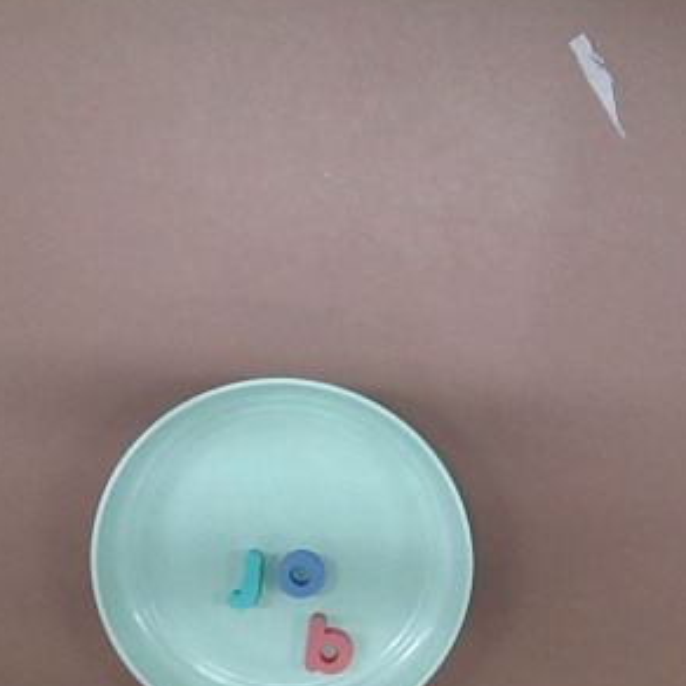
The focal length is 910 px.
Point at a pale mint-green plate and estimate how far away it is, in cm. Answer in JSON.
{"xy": [280, 466], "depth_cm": 48.6}
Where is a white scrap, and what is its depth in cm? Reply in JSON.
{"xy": [593, 66], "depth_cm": 45.3}
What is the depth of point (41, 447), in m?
0.49
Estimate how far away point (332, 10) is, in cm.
45.1
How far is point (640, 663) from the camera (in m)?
0.50
